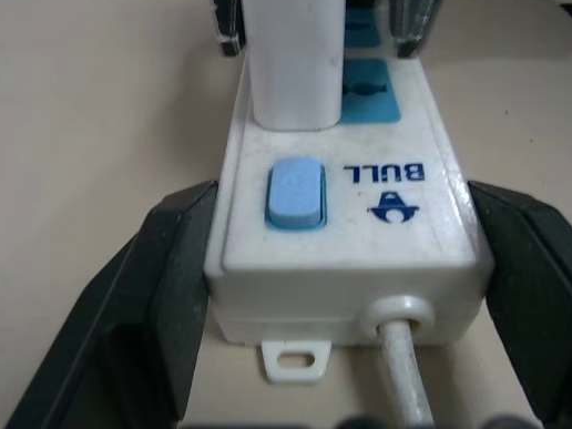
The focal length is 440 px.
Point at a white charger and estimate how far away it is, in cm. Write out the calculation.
Position in the image: (289, 20)
Edge pixels: (243, 13), (344, 13)
Apparent size = 344 - 243 = 101 px
Actual size: about 2.1 cm
Depth = focal length * actual size / apparent size = 440 * 2.1 / 101 = 9.1 cm
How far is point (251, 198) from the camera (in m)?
0.098
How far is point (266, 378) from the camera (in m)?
0.101
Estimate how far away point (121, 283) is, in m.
0.066
